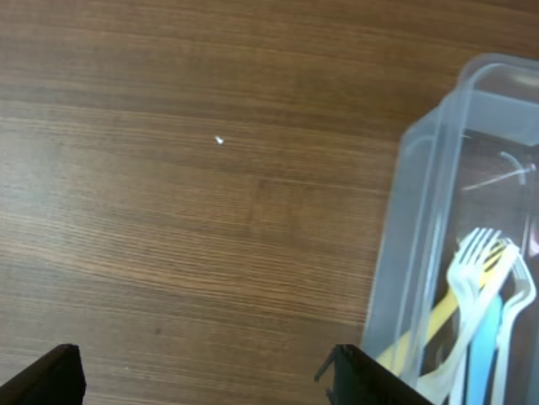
**In order to align with the blue handle, should the arm translate left or right?**
Right.

**how far ahead of the gripper tips is the container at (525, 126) along its axis**
23.7 centimeters.

**Would a move to the left bring the gripper in line with the container?**
No.

**Along the gripper's pointing direction, how far is the fingertip plane from the blue handle?**
17.8 centimeters.

